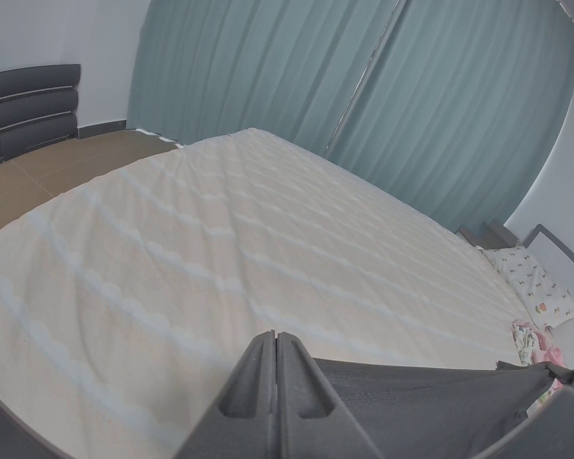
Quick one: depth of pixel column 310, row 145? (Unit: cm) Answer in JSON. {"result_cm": 130.4}
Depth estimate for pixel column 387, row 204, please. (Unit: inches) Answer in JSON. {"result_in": 33.5}
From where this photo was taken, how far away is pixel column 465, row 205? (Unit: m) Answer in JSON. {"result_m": 1.314}
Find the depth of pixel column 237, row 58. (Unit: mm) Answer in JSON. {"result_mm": 1101}
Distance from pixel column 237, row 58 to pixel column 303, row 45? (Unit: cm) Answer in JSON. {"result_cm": 43.8}
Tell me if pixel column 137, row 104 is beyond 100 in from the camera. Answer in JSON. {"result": false}
